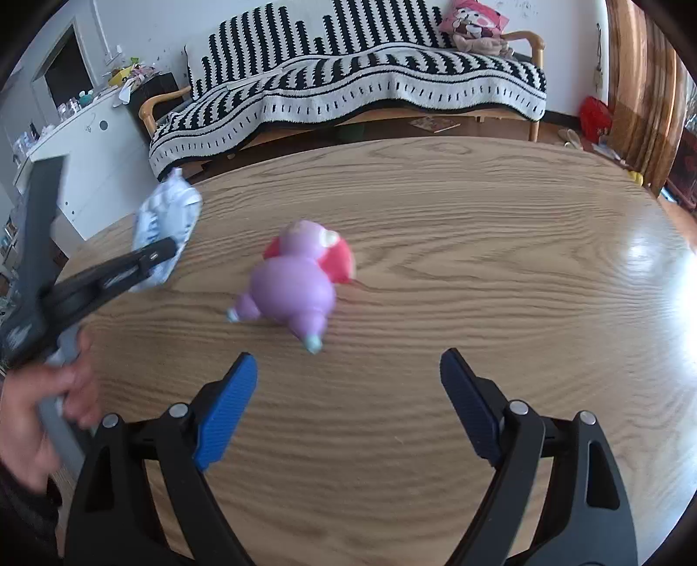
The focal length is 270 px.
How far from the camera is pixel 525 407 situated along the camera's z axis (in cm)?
6.6

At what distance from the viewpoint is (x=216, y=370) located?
15.4 cm

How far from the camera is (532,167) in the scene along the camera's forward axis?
224mm

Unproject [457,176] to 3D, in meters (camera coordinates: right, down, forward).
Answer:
(0.103, -0.104, 0.227)

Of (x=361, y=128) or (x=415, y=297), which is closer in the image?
(x=415, y=297)

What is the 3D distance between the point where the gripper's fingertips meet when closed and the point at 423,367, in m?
0.04

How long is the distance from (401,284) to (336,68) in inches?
35.10

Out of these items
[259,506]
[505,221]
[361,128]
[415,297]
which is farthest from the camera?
[361,128]

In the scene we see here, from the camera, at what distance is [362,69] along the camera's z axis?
65.6 cm

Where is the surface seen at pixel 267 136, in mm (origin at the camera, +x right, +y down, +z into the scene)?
(-297, -537, 820)

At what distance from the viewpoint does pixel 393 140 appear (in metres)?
0.29

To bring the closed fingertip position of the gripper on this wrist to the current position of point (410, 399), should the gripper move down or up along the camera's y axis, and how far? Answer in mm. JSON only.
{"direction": "down", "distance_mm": 22}

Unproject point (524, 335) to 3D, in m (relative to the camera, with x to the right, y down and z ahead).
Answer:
(0.103, 0.029, 0.131)

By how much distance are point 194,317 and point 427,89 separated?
90.4cm

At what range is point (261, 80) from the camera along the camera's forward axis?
2.444ft

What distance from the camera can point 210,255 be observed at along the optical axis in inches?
8.79

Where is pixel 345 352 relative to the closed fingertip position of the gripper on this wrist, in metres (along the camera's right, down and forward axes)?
(-0.004, 0.002, 0.019)

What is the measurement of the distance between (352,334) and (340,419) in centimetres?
5.0

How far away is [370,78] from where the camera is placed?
2.178ft

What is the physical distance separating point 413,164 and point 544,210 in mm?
138

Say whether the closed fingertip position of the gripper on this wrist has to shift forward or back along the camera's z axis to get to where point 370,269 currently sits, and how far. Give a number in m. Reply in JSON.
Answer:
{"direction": "forward", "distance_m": 0.050}

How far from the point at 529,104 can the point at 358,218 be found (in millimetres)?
991

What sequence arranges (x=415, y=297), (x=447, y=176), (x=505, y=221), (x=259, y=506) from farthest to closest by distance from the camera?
(x=447, y=176) → (x=505, y=221) → (x=415, y=297) → (x=259, y=506)

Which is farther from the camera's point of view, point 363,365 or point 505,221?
point 505,221

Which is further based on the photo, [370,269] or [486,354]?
[370,269]

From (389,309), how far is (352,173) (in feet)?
0.54

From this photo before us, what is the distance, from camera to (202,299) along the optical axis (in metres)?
0.19
